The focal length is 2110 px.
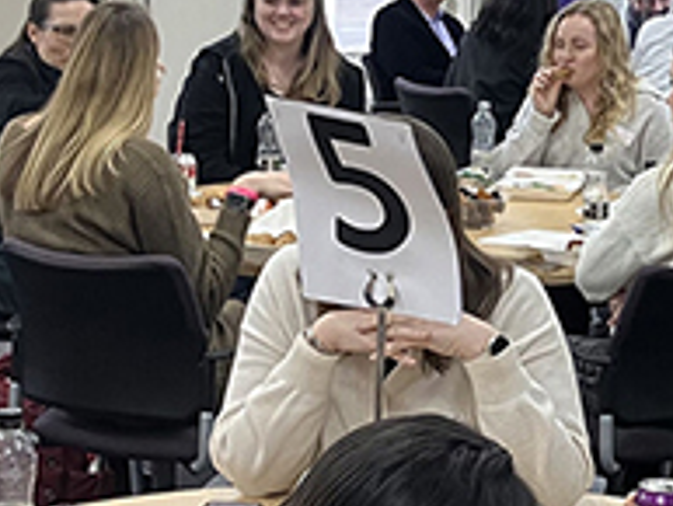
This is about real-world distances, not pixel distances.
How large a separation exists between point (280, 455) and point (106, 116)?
6.09ft

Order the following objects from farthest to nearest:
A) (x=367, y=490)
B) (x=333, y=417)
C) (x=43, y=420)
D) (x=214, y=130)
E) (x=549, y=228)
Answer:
(x=214, y=130), (x=549, y=228), (x=43, y=420), (x=333, y=417), (x=367, y=490)

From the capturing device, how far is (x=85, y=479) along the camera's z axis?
455 cm

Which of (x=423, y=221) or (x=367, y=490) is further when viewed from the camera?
(x=423, y=221)

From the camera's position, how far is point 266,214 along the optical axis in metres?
5.28

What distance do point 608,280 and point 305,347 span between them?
68.0 inches

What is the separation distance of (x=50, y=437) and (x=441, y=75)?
14.2 feet

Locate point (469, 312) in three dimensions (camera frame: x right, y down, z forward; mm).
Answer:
(185, 83, 2965)

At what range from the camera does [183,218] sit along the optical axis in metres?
4.54

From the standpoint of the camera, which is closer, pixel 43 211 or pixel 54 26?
pixel 43 211

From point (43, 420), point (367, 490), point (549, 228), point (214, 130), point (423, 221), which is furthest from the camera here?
point (214, 130)

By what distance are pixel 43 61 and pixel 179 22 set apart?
316cm

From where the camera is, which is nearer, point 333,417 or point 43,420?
point 333,417

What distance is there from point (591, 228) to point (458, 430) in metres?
3.31

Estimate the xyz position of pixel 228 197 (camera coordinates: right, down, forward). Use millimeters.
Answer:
(-255, -134, 5161)

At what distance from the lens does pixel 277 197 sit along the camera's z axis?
215 inches

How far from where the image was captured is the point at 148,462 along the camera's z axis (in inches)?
176

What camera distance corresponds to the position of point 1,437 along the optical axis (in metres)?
2.98

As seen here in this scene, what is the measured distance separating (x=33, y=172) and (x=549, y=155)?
212 cm

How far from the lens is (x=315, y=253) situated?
2.47 metres

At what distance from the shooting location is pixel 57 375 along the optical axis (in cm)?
424

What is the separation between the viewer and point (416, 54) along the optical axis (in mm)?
8310

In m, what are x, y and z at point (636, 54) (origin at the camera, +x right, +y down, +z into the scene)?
(1.02, -0.68, 7.14)
